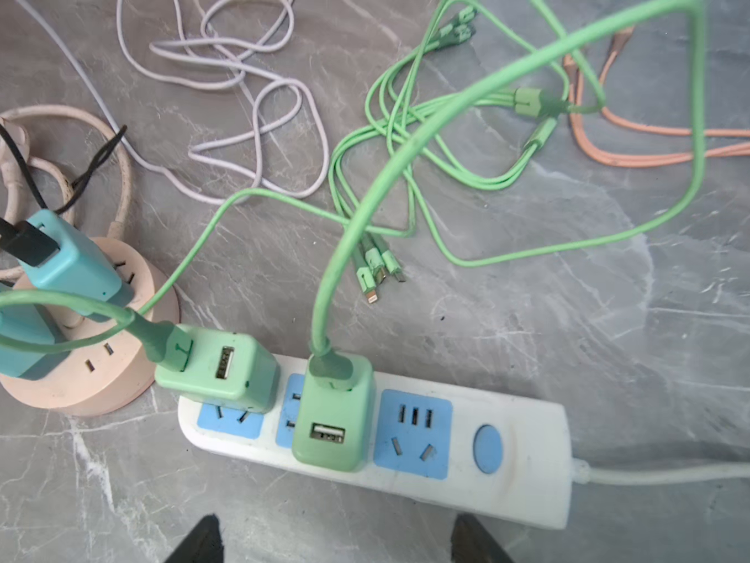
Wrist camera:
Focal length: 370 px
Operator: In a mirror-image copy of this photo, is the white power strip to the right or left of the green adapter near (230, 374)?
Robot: left
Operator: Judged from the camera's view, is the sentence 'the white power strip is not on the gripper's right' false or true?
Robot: false
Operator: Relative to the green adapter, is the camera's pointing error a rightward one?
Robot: yes
